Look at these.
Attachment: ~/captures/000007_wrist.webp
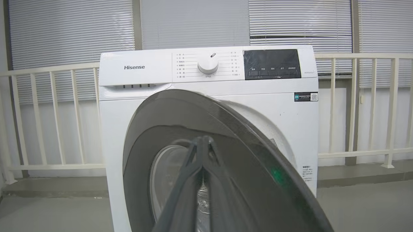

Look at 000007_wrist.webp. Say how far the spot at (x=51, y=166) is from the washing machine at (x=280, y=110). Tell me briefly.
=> Straight line: 159.9 centimetres.
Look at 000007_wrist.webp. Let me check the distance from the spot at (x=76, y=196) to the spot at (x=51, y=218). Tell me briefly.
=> My estimate is 25.5 centimetres.
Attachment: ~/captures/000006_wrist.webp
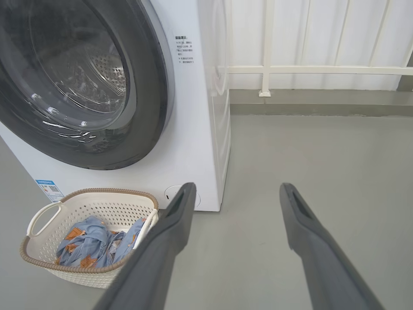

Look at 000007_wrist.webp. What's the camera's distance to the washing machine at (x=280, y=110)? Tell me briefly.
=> Estimated at 43.9 centimetres.
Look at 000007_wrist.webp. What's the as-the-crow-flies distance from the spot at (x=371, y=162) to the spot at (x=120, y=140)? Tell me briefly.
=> Straight line: 196.7 centimetres.
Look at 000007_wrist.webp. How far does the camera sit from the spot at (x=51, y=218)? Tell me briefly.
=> The depth is 93.1 centimetres.
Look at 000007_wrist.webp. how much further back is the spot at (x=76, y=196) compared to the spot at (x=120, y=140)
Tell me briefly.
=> The spot at (x=76, y=196) is farther by 74.7 centimetres.
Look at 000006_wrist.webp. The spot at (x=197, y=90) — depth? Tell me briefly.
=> Roughly 42.4 centimetres from the viewpoint.
